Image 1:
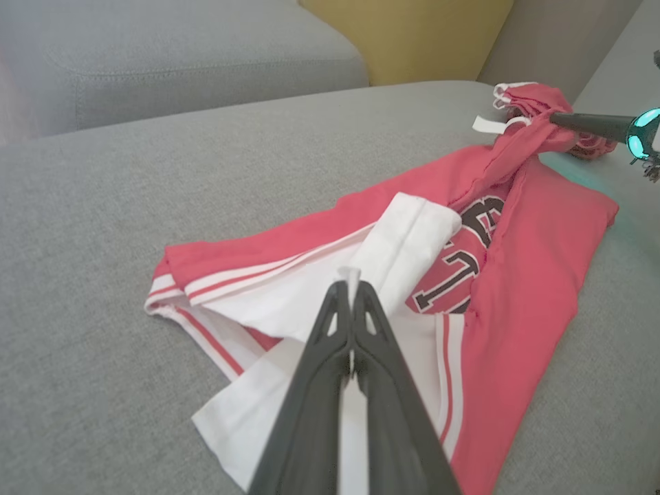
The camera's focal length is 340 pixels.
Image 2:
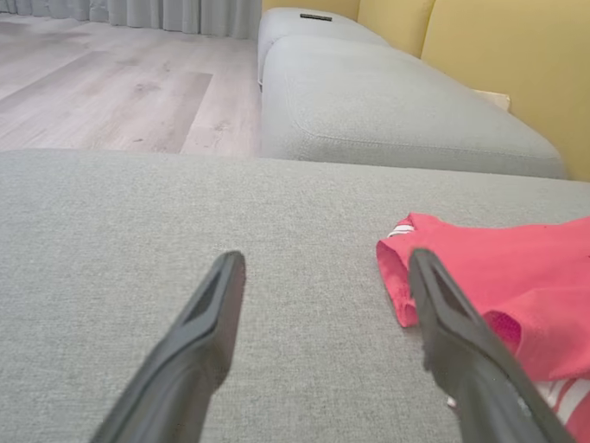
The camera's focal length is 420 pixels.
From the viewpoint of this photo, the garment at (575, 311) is 228 millimeters away.
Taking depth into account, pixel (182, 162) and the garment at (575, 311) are 389 millimeters apart.
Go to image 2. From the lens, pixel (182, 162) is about 469 millimeters away.
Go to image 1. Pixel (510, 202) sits 283 millimeters from the camera.
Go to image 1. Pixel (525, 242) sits 262 millimeters from the camera.
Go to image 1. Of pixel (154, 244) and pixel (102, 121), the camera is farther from pixel (102, 121).
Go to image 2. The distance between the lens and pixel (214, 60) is 2753 millimeters.
